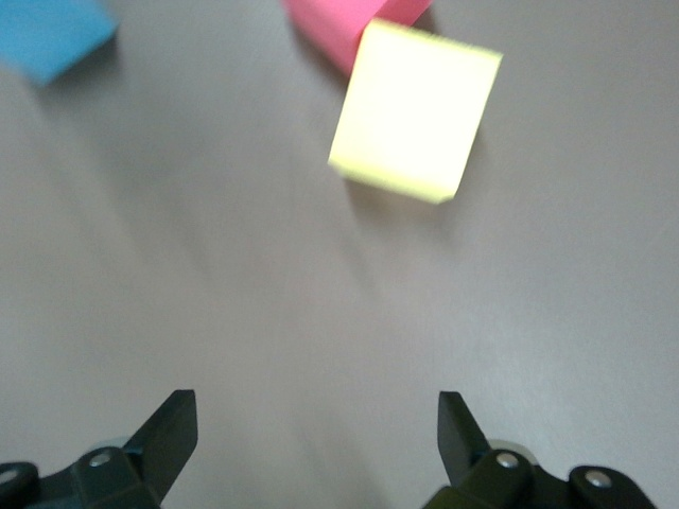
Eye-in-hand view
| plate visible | no |
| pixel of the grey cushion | not in view |
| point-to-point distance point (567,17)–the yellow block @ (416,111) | 123 mm |
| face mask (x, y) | face mask not visible |
